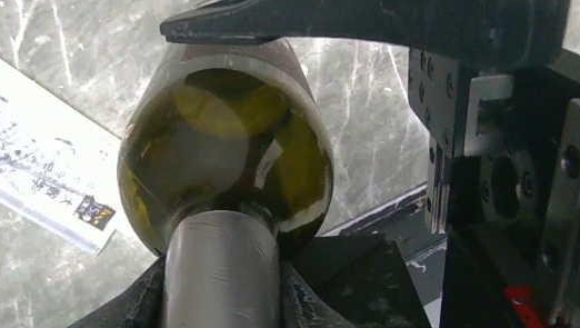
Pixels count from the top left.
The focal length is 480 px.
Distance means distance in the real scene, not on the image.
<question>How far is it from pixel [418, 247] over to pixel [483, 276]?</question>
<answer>Around 12.8 inches.</answer>
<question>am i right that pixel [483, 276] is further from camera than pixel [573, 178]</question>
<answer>Yes</answer>
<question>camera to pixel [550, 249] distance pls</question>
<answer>It's roughly 3.9 inches from the lens.</answer>
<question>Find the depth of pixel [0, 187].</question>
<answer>Its depth is about 12.0 inches.</answer>
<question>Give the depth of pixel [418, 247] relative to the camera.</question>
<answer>The camera is 17.0 inches from pixel [418, 247].</answer>
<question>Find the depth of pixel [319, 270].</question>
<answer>Somewhere near 7.0 inches.</answer>
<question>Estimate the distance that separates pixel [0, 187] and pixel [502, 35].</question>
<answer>Looks like 12.7 inches.</answer>
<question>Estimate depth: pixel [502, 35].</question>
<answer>The camera is 3.1 inches from pixel [502, 35].</answer>
